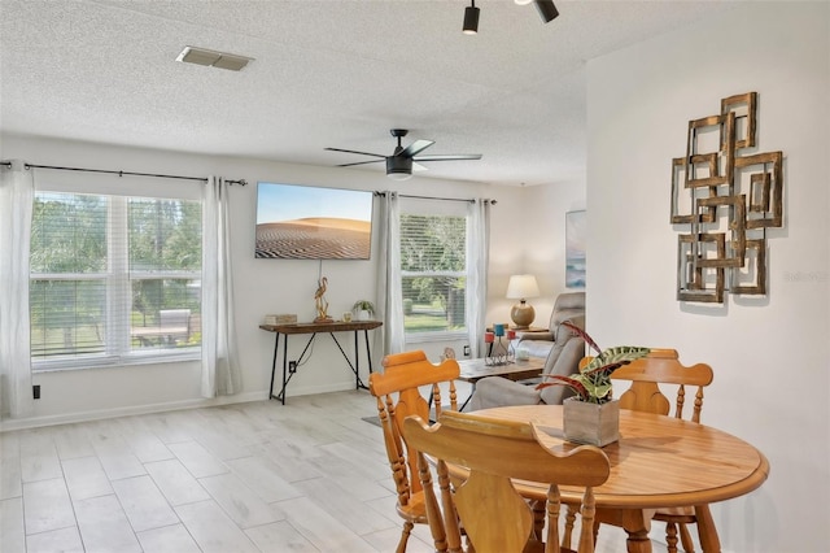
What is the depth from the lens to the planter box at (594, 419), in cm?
182.1
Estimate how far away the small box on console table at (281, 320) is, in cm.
616.4
